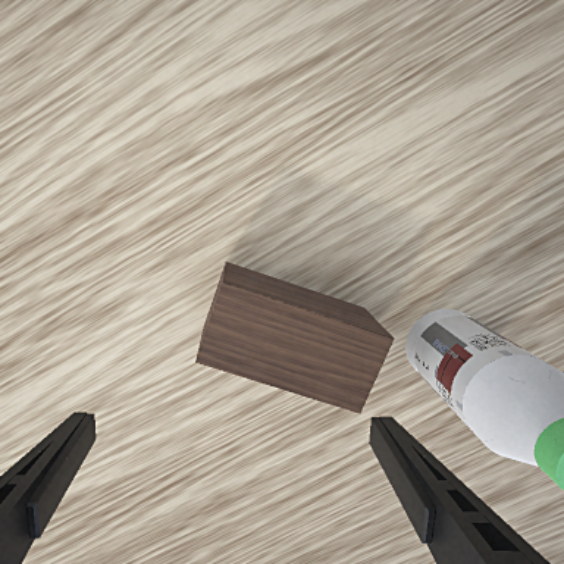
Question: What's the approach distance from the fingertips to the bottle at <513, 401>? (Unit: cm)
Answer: 7.8

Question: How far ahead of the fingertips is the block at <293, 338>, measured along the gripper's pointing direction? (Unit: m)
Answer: 0.120

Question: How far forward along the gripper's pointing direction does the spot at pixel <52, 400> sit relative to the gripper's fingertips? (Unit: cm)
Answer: 18.1

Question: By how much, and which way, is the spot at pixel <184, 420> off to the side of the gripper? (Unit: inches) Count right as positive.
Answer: -1.5

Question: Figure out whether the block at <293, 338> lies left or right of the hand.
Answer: right

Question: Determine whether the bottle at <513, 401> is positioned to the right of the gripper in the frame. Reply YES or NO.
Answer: YES

